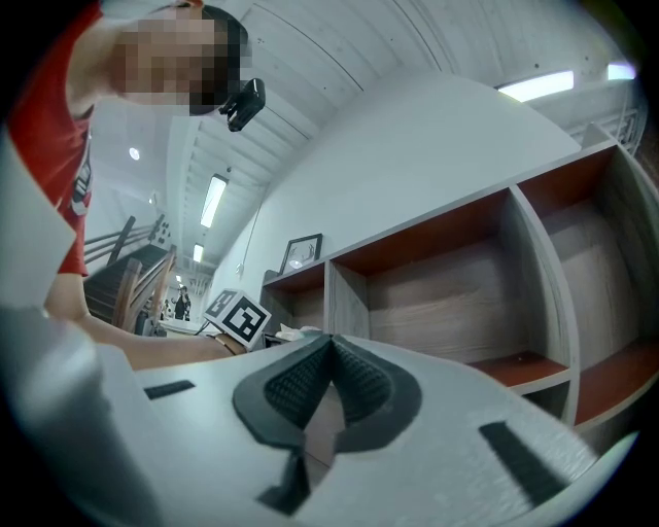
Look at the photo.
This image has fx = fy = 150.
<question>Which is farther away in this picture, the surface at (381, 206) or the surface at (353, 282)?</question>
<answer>The surface at (381, 206) is more distant.</answer>
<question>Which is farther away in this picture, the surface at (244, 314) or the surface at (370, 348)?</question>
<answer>The surface at (244, 314) is more distant.</answer>
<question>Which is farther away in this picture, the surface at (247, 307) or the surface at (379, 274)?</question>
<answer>The surface at (379, 274) is more distant.</answer>
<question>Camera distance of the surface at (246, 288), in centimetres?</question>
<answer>About 110.7 cm from the camera.</answer>
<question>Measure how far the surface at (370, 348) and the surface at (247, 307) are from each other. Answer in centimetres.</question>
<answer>Just about 18.8 cm.</answer>
